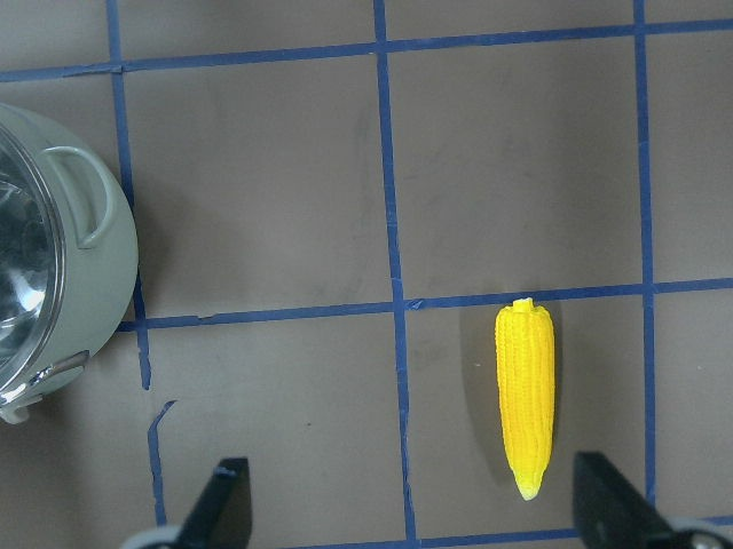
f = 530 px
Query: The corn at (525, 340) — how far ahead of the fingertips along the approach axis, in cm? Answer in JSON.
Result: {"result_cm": 30.0}
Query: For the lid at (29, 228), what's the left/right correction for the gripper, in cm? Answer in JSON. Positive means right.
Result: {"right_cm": -30.7}
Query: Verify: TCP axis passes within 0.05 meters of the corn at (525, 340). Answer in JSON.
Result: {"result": false}
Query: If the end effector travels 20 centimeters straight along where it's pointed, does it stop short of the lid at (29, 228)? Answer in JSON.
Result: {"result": true}
